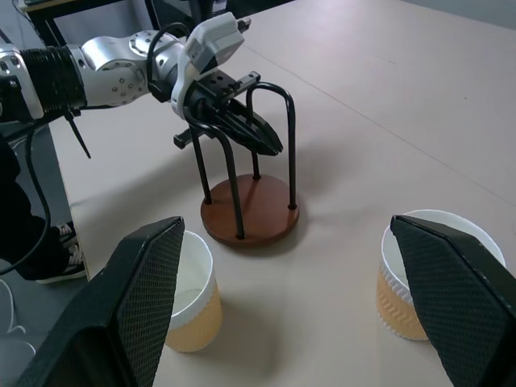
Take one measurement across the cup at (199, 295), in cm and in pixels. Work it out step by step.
Actual size ~ 8.3 cm
Edges: (189, 351), (208, 248)
Size in pixels = sqrt((208 - 189)**2 + (351 - 248)**2) = 105 px
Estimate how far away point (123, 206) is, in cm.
36.5
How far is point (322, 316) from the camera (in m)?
0.26
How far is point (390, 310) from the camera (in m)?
0.24
